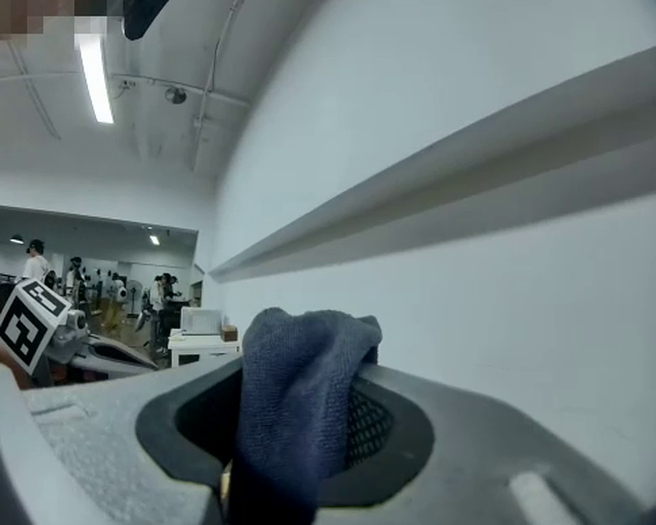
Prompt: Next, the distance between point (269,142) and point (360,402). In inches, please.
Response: 48.3in

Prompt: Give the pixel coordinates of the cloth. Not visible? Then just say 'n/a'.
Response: (290,407)

